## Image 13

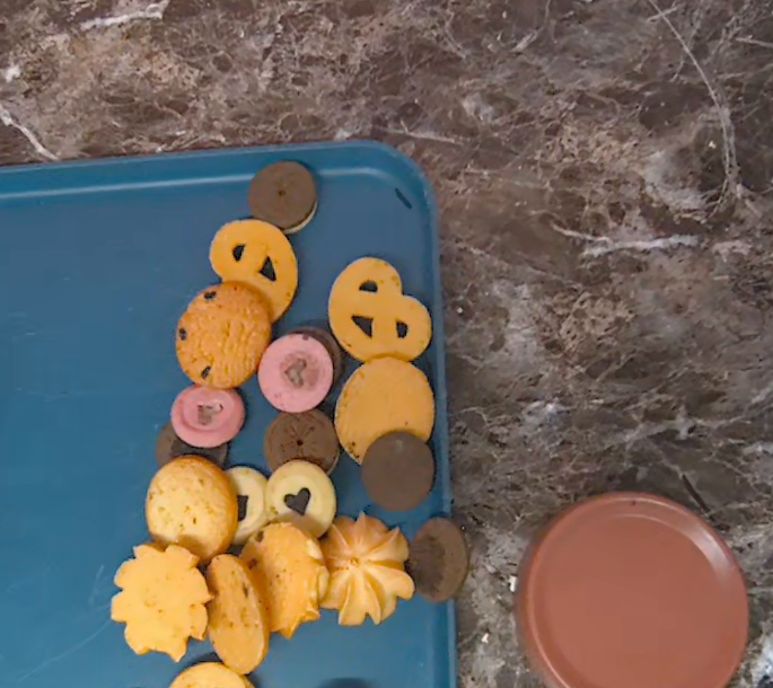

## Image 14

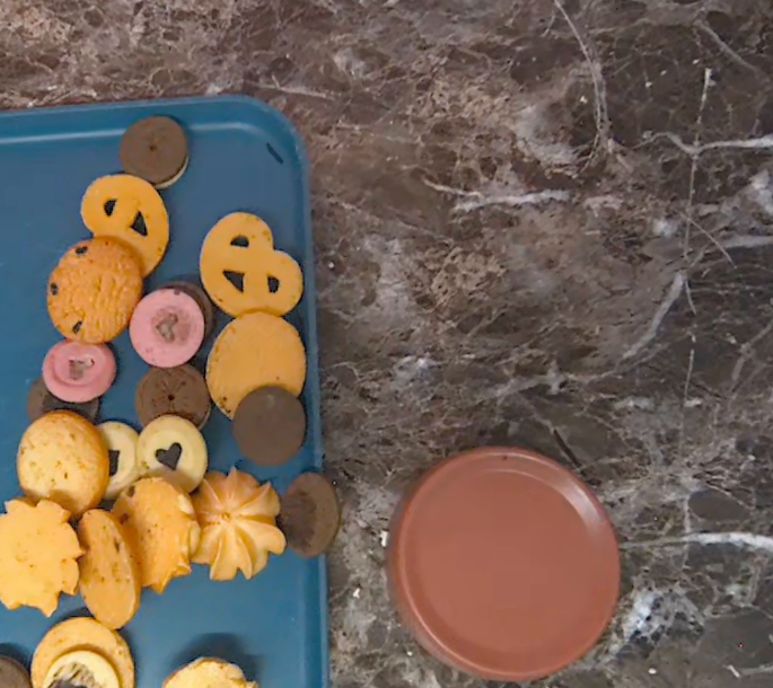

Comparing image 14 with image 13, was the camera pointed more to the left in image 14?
no
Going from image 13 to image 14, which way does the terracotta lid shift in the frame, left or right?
left
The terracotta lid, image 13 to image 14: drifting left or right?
left
